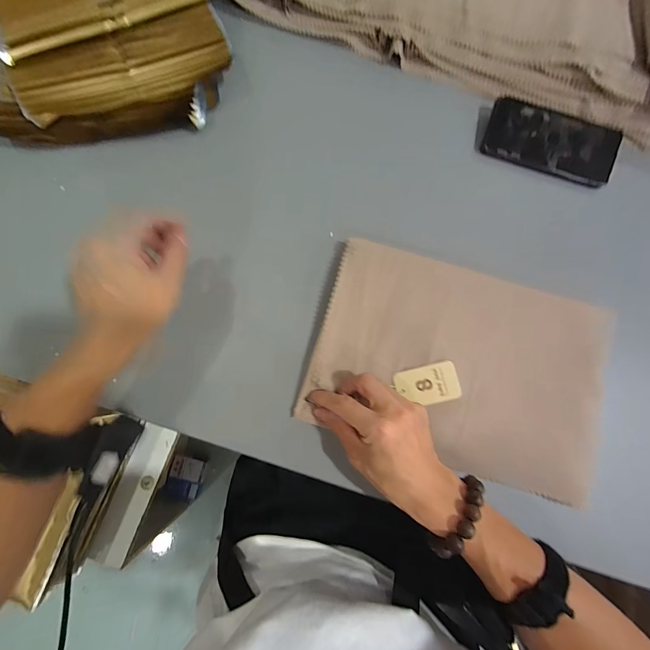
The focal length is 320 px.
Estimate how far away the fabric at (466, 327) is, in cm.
33.5
